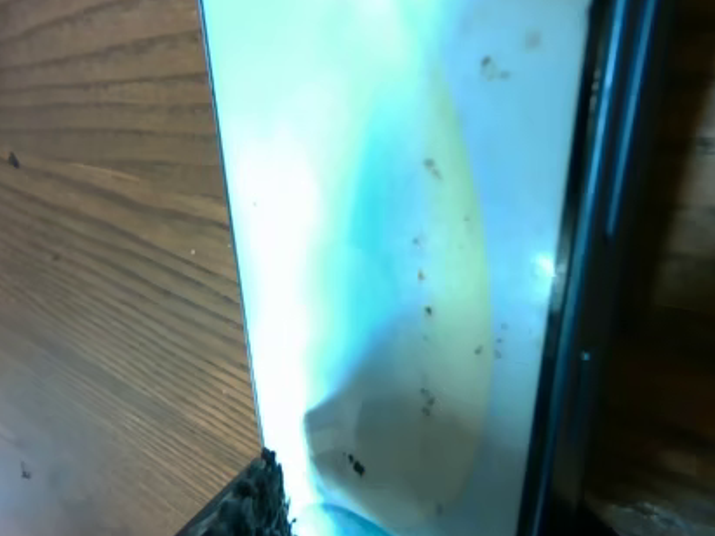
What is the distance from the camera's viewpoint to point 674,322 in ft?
0.22

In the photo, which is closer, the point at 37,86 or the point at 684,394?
the point at 684,394

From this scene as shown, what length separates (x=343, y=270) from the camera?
8.6cm

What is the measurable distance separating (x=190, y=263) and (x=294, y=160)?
0.200ft

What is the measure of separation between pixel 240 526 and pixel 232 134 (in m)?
0.06

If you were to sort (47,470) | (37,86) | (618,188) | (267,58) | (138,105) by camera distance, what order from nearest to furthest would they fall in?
(618,188) → (267,58) → (138,105) → (37,86) → (47,470)

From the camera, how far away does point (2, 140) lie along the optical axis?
17.7 centimetres

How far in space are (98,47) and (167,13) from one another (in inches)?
1.09

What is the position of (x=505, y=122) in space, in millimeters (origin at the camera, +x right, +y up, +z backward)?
(16, 16, -60)

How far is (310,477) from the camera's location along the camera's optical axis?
0.11m

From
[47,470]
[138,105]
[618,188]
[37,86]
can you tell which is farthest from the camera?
[47,470]

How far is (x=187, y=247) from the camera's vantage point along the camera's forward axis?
0.14 metres

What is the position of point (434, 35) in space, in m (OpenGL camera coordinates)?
(0.009, 0.026, -0.062)

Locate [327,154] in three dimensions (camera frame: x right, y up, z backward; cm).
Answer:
(-0.4, 1.6, -8.0)

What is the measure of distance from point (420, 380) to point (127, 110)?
9.2 centimetres

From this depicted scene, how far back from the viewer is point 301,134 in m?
0.08

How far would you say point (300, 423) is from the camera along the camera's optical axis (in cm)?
10.7

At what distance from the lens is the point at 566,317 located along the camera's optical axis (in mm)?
62

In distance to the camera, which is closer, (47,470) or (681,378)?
(681,378)

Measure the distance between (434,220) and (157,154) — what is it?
0.266ft

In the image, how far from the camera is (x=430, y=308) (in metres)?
0.07

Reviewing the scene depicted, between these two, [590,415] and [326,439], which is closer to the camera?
[590,415]

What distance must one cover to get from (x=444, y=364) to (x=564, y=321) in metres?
0.02
